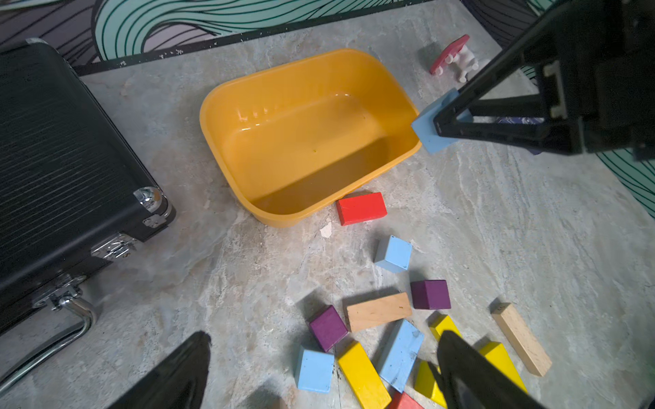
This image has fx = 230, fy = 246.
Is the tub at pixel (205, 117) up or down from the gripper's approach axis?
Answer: up
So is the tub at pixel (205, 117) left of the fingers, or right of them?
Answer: left
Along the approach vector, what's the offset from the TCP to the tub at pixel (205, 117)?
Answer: approximately 0.187 m
